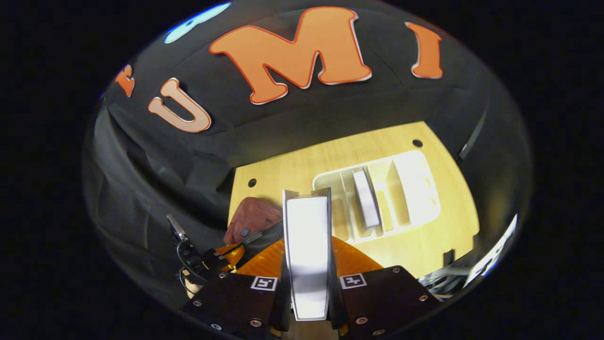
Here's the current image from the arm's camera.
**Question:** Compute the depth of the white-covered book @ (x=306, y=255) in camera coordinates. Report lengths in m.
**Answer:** The camera is 0.101 metres from the white-covered book @ (x=306, y=255).

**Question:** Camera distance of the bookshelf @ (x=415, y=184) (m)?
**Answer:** About 0.346 metres.

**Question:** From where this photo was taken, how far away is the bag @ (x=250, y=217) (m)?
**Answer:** It's 0.569 metres away.

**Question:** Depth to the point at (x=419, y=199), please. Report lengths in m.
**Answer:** Depth: 0.326 metres.

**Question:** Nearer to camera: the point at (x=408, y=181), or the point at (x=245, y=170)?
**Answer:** It's the point at (x=408, y=181).

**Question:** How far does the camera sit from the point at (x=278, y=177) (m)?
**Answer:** Approximately 0.738 metres.

